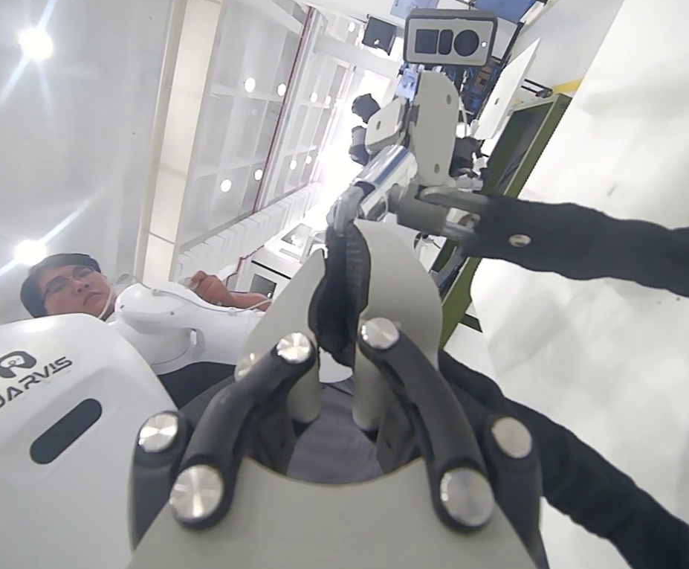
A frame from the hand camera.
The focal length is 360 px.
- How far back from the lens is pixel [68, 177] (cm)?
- 360.5 cm.
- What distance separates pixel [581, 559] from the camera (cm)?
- 23.7 cm.
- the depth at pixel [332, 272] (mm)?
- 120 mm.
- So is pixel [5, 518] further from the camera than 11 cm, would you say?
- Yep.
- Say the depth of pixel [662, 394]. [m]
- 0.228 m.
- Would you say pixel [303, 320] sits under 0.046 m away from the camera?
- Nope.
